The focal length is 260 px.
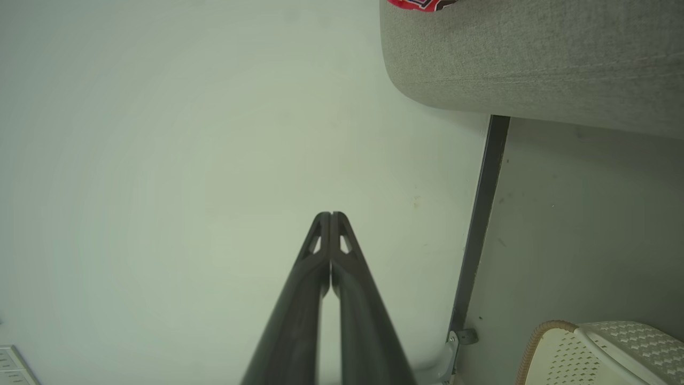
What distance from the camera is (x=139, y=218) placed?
1.845ft

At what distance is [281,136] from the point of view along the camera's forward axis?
538mm

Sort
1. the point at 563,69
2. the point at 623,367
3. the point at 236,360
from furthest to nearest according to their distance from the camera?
the point at 236,360
the point at 623,367
the point at 563,69

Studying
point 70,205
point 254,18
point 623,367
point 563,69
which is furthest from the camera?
point 70,205

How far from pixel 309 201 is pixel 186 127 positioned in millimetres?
287

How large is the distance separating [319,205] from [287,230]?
0.10m

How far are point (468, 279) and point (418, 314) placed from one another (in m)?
0.19

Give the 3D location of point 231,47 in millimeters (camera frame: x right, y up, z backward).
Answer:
(-200, 291, -459)

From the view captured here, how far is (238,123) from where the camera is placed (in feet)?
1.69

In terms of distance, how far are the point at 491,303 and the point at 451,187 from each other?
358 millimetres

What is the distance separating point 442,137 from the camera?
58.9cm

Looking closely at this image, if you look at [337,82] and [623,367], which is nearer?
[623,367]

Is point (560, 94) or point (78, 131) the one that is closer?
point (560, 94)

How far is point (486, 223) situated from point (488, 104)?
0.53 m

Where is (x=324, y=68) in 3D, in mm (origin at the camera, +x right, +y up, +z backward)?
(-38, 271, -495)

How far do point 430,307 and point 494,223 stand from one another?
1.074 ft

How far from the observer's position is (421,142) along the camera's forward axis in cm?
58.7

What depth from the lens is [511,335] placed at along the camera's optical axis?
2.152 ft

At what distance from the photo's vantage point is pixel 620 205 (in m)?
0.40

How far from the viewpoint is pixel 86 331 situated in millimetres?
661

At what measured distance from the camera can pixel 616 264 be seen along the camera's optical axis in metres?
0.41

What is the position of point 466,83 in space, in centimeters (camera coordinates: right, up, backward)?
(11.3, 11.8, -24.0)
